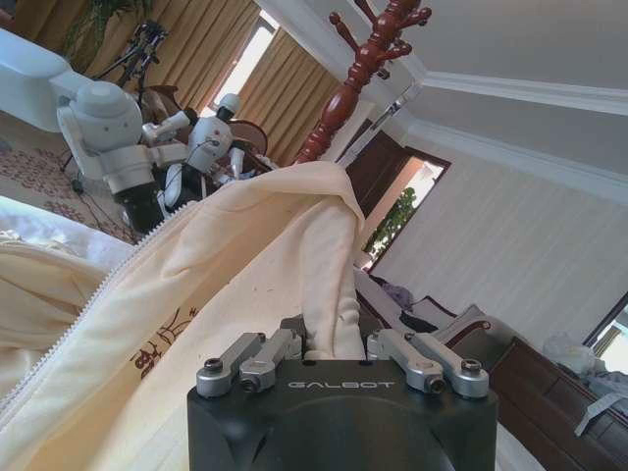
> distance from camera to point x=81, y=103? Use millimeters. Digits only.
499
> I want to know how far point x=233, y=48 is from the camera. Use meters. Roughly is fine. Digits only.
4.68
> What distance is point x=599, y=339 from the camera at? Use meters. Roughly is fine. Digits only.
2.89
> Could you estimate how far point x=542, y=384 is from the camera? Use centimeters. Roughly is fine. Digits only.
267
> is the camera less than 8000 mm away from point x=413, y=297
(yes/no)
Yes.
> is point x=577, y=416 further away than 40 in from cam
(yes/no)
Yes.
